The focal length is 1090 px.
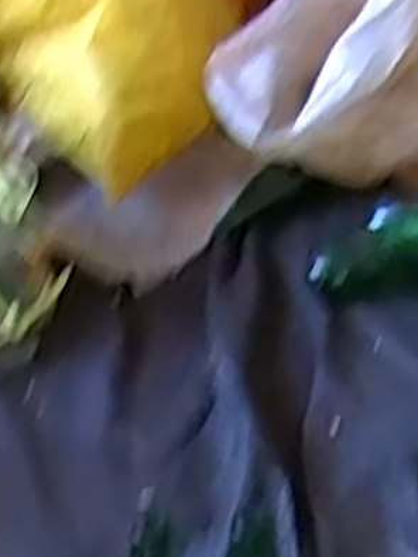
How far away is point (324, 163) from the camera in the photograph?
4.551 feet

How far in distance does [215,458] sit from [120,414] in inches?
4.54

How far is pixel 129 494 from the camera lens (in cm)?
106.3

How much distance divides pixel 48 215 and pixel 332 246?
1.108 feet

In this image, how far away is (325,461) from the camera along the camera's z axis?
109.5 cm

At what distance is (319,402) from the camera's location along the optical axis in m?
1.163

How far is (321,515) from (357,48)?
21.92 inches

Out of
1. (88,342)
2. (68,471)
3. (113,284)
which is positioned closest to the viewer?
(68,471)

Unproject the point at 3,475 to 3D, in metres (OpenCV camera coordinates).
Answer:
(-0.201, 0.192, 1.070)

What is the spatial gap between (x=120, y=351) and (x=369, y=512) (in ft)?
1.053

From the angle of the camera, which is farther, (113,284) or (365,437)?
(113,284)

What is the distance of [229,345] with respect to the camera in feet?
3.886

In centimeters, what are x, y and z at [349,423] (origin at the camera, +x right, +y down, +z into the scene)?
(14.1, 14.5, 114.5)

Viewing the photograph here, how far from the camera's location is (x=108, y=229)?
133.4 cm

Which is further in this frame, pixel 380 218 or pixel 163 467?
pixel 380 218

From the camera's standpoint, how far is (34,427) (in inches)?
43.40

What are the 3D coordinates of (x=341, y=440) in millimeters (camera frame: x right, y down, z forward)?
(129, 159, 1122)

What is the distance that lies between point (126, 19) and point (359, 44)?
277mm

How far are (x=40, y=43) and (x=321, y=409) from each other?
54.0 cm

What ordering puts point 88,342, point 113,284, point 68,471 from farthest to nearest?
point 113,284
point 88,342
point 68,471

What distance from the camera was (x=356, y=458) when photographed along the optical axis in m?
1.104

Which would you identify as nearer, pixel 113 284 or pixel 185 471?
pixel 185 471

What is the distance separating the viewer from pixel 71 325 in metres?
1.196
